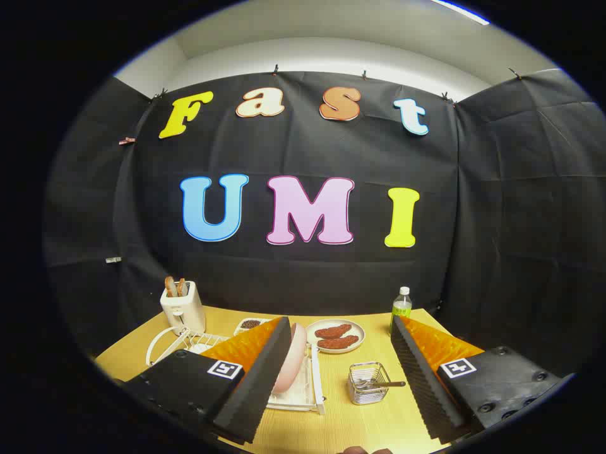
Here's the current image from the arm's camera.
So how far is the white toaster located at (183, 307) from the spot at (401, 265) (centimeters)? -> ~89.0 centimeters
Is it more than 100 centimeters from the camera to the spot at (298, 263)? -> no
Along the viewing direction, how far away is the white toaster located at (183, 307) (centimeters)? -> ~52.9 centimeters
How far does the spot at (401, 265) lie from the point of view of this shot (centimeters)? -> ~83.5 centimeters
